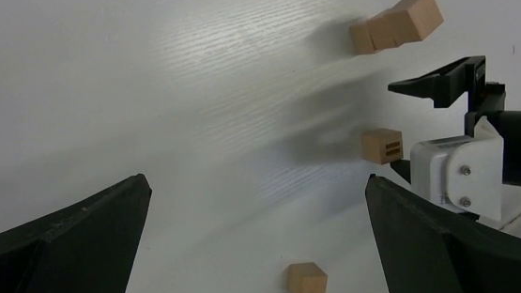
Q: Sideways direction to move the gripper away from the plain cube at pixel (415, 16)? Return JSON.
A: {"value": "left"}
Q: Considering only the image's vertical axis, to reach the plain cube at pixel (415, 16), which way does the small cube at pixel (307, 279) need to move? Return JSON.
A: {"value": "up"}
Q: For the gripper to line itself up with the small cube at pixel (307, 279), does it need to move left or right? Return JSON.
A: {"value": "right"}
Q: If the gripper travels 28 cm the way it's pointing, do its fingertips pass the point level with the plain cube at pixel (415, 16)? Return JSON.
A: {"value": true}
